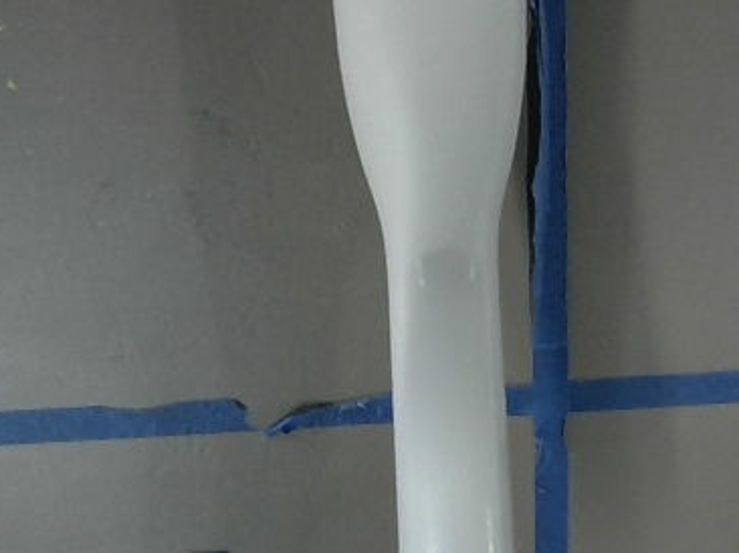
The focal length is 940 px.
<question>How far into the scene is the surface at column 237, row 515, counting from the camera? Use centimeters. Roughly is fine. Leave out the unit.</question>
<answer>27</answer>
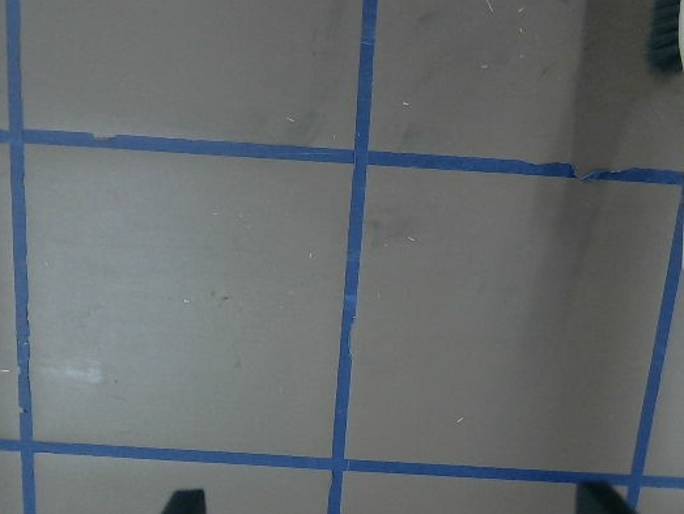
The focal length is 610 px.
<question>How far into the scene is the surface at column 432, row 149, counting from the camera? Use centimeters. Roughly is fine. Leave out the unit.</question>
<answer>43</answer>
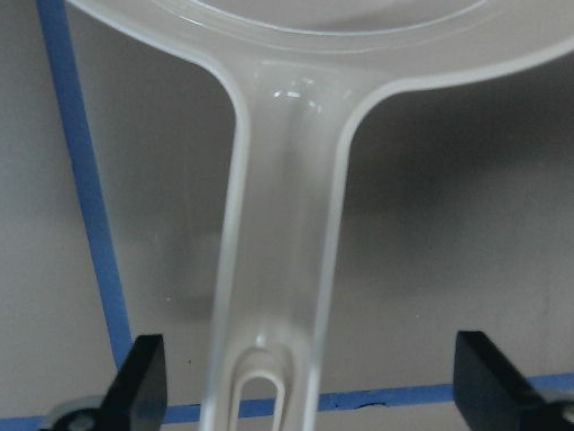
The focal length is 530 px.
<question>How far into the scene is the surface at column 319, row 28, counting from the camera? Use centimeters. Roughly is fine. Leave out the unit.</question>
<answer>19</answer>
